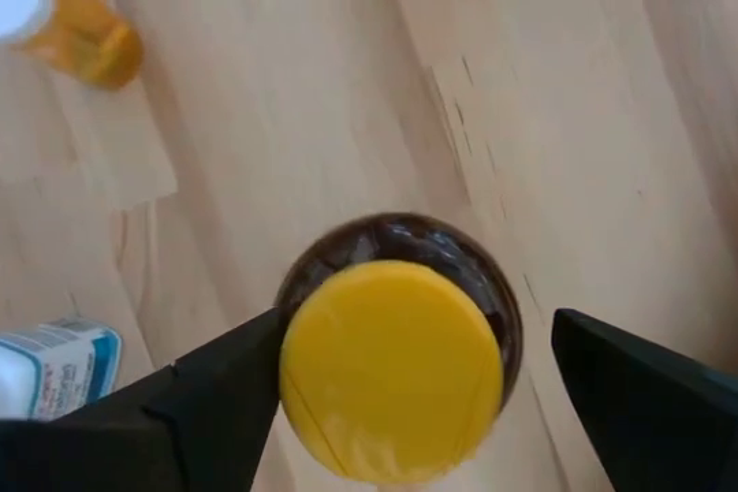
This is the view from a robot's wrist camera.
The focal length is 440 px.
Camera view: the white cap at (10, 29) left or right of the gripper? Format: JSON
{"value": "left"}
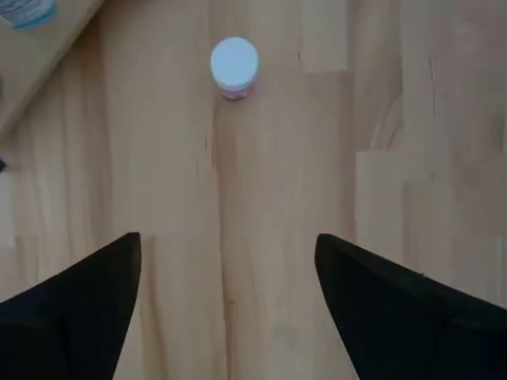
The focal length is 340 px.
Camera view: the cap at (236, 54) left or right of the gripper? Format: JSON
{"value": "right"}
